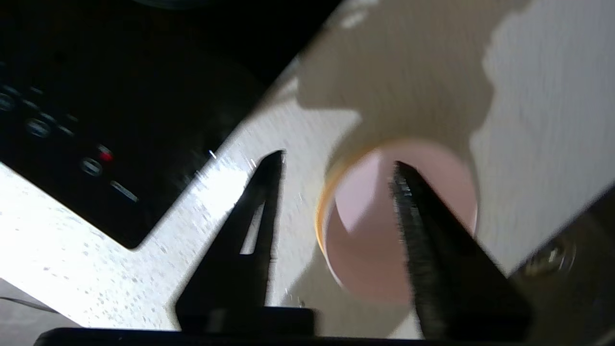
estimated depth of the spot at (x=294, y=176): 0.272 meters
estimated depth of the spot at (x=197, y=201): 0.274 meters
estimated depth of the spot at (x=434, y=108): 0.263 meters
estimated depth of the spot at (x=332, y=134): 0.264 meters
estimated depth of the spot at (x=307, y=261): 0.294 meters
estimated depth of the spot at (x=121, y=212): 0.267 meters
